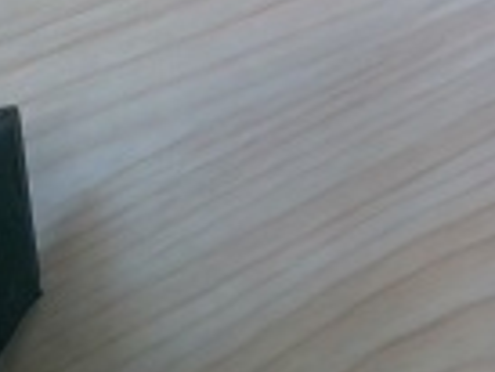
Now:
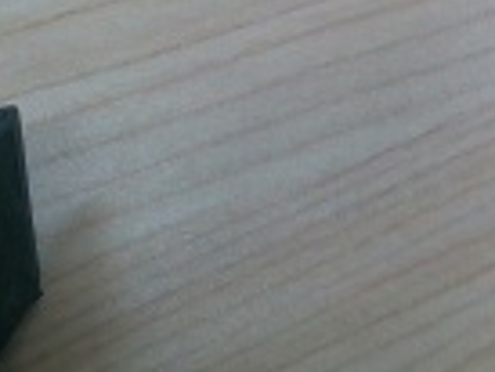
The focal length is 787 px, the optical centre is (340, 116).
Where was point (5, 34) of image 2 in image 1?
out of view
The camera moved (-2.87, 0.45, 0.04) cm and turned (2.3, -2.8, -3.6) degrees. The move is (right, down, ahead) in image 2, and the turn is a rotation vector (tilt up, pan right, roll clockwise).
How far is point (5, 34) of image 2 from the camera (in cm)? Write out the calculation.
Match in image 1: out of view, so can't triangulate
Depth by eye: about 11.2 cm
